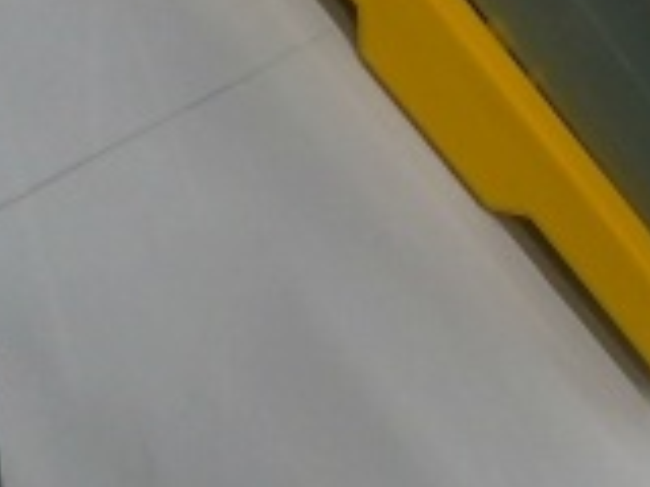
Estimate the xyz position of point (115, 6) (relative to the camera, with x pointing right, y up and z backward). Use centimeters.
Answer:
(-3.9, 4.5, -17.4)

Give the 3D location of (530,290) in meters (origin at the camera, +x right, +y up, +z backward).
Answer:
(0.051, -0.012, -0.217)

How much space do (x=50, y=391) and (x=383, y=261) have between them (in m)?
0.083

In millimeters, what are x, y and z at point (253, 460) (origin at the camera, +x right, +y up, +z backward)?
(-11, -35, -138)

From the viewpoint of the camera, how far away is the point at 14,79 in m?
0.148

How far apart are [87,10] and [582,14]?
108 millimetres

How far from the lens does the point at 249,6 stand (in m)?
0.202

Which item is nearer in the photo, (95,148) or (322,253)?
(95,148)

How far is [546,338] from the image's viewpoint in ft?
0.690

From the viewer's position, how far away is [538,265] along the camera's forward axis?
22.6 centimetres

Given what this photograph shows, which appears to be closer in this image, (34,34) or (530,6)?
(34,34)

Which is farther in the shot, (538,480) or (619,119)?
(619,119)

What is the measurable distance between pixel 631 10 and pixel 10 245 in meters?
0.142

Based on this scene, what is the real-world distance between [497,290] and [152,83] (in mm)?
92

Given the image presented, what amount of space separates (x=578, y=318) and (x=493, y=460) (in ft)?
0.211

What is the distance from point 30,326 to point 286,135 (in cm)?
7.8

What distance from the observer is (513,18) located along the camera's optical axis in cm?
21.1

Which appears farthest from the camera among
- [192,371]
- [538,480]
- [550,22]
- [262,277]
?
[550,22]

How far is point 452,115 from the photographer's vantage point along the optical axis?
0.702 ft

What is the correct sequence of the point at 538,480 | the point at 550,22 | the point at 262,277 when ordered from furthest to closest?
the point at 550,22, the point at 538,480, the point at 262,277

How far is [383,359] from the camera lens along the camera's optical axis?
170 millimetres

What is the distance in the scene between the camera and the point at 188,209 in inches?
6.22

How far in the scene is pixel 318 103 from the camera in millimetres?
200
